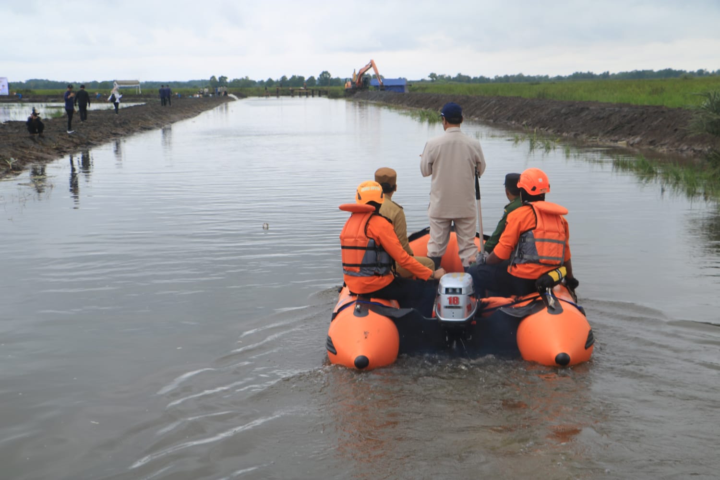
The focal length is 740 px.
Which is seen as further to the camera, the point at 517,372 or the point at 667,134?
the point at 667,134

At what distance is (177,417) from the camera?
215 inches

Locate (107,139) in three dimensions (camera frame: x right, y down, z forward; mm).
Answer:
(-11173, -4446, 32531)

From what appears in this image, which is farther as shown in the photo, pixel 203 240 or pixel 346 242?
pixel 203 240

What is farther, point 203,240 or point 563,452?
point 203,240

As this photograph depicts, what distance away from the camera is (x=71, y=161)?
23.9 m

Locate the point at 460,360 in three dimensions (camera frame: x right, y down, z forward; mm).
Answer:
(880, 1053, 6441)

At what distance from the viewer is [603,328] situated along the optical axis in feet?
23.9

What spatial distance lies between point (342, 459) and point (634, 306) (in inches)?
177

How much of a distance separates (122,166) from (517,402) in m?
18.9

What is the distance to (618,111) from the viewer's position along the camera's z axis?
30.0m

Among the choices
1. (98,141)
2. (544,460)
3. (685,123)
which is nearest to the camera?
(544,460)

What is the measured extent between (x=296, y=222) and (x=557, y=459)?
8999mm

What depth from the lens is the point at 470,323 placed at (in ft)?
20.9

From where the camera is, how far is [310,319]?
784 centimetres

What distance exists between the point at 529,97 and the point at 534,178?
4268 cm

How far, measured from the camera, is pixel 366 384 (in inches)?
235

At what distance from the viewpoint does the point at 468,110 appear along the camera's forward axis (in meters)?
52.2

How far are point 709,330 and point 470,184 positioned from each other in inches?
107

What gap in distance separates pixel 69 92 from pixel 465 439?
30052 millimetres

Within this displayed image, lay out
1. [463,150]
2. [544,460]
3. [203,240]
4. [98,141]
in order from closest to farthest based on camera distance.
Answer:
1. [544,460]
2. [463,150]
3. [203,240]
4. [98,141]

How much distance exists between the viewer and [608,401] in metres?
5.53

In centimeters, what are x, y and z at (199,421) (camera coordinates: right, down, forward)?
(-118, 133, 540)
